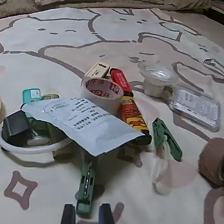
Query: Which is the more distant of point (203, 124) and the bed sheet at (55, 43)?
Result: bed sheet at (55, 43)
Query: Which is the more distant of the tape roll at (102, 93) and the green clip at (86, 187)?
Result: tape roll
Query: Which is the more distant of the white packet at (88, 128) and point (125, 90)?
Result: point (125, 90)
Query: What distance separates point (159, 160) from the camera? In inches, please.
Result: 7
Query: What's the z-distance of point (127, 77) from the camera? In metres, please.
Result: 0.30
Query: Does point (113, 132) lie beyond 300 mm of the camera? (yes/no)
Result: No.
